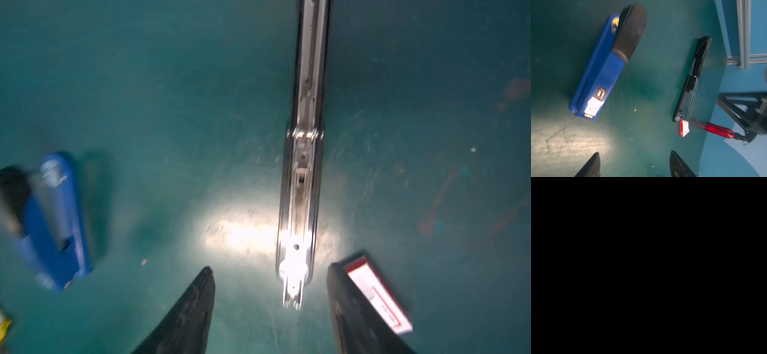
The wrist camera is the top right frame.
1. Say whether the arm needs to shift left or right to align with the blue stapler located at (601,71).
left
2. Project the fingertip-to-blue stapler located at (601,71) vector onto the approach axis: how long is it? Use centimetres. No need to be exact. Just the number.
6
